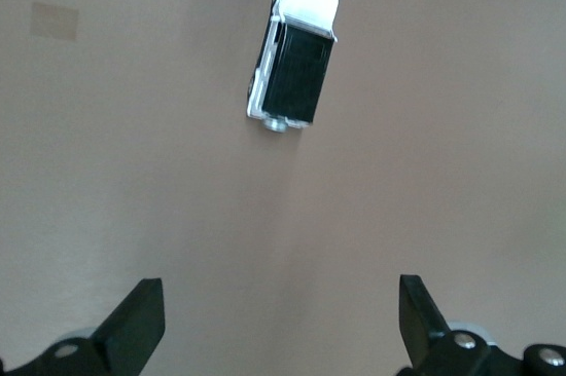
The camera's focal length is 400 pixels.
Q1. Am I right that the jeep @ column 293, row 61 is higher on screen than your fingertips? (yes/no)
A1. yes

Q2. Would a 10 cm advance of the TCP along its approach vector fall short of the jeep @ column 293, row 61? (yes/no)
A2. yes

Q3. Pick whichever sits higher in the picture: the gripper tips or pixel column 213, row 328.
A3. the gripper tips

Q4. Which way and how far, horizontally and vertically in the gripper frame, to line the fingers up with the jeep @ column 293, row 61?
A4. 0.2 cm left and 10.6 cm up

